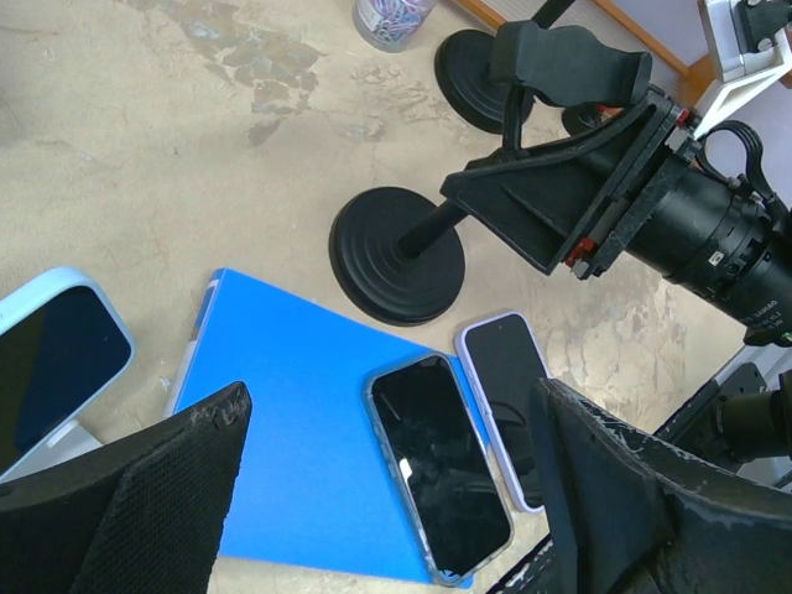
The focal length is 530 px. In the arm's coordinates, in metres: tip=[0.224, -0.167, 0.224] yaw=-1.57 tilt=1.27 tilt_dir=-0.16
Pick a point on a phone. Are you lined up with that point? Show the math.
Phone: at (5, 383)
Where the gripper would land if it went straight down: (247, 462)
Offset right in the image ≈ -0.110 m
Offset up in the image ≈ 0.014 m
Image right, in the arm's axes = (cos(yaw), sin(yaw)) = (cos(-1.57), sin(-1.57)) = (0.001, -1.000)
Image up, in the arm's axes = (-sin(yaw), cos(yaw)) = (1.000, 0.001)
Move = offset right × image right + offset up × image up = -0.110 × (0.001, -1.000) + 0.014 × (1.000, 0.001) = (0.014, 0.110) m
Target = tip + move = (0.224, -0.167) + (0.014, 0.110) = (0.238, -0.057) m
Length of the move = √(0.014² + 0.110²) = 0.111 m
Lined up (within 0.02 m)? 0.111 ≥ 0.02, so no
